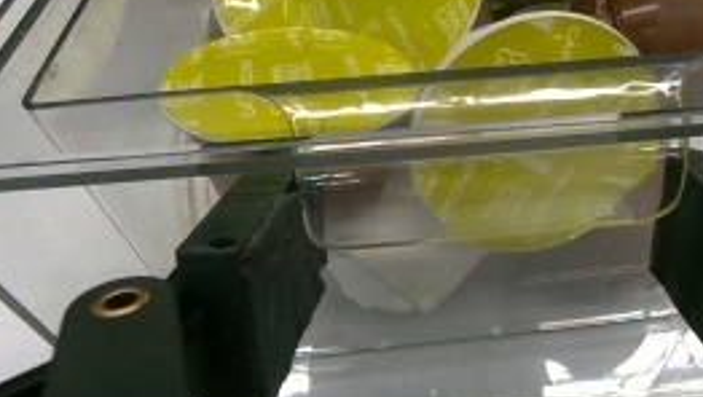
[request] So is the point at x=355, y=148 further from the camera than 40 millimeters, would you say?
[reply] Yes.
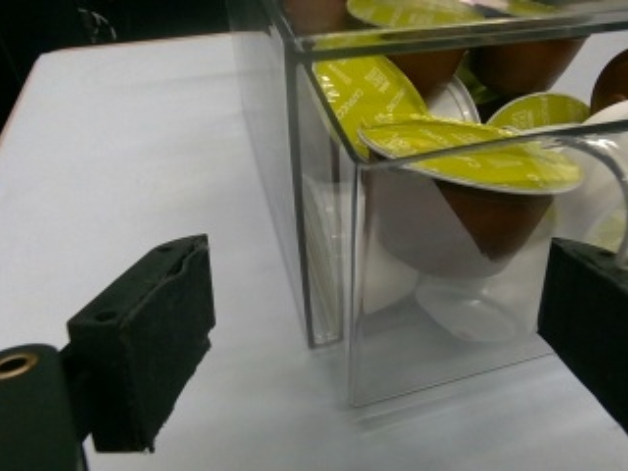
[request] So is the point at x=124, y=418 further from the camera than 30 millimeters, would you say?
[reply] Yes.
